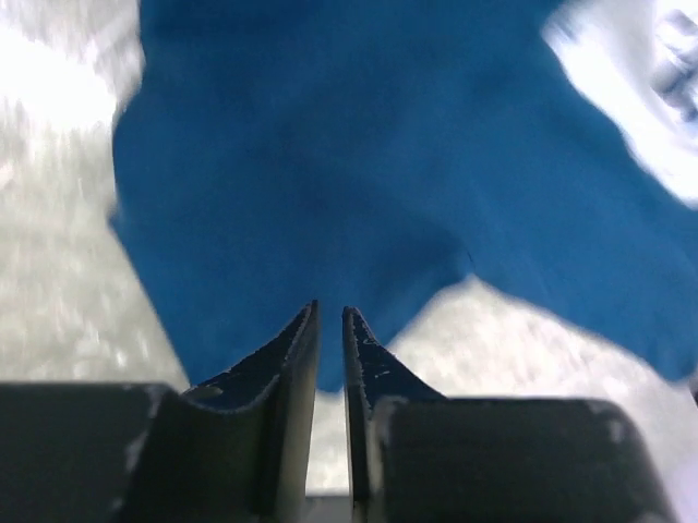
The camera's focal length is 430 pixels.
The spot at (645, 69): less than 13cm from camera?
No.

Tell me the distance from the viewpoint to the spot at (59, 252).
About 16.9cm.

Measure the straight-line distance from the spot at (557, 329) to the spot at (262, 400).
About 30.6cm.

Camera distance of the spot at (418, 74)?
About 17.4cm.

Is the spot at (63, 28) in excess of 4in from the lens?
Yes.

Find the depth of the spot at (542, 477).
About 3.0cm.

